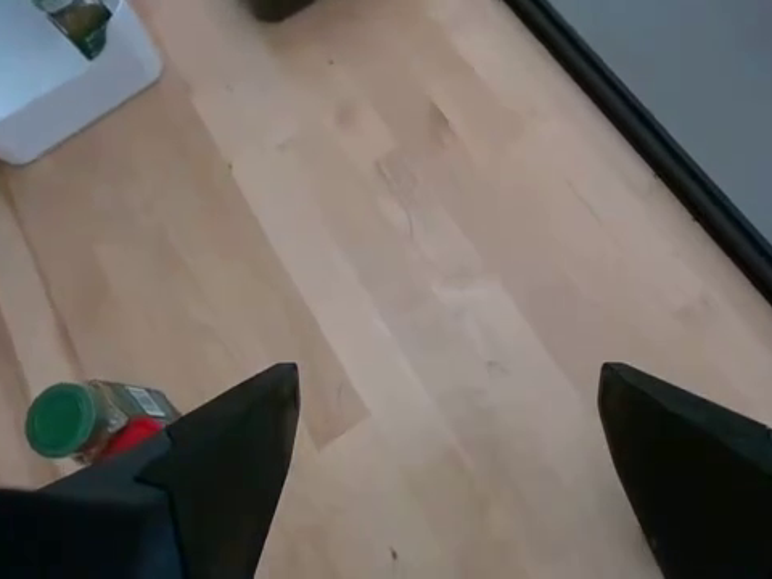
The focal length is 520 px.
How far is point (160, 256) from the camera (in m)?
0.451
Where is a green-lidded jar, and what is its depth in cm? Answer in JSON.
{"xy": [81, 26], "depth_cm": 46.4}
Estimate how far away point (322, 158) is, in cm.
46.0
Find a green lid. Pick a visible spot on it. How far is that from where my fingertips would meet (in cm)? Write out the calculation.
Where the fingertips would meet: pixel (449, 382), depth ~ 10.9 cm
Green lid: pixel (63, 410), depth ~ 31.1 cm
Ahead = object depth - fingertip depth = 31.1 - 10.9 = 20.2 cm
Right of the fingertips ~ -21.2 cm
Down from the fingertips ~ 5.2 cm
Total distance = sqrt(ahead**2 + right**2 + down**2) = sqrt(20.2**2 + (-21.2)**2 + 5.2**2) = 29.7 cm
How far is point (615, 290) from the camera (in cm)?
40.1
